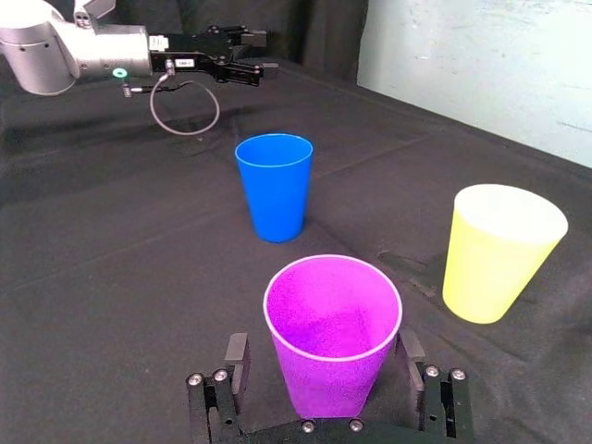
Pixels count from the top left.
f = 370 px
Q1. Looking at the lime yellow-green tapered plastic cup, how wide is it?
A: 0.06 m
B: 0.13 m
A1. A

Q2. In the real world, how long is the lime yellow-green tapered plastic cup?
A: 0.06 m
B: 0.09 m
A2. B

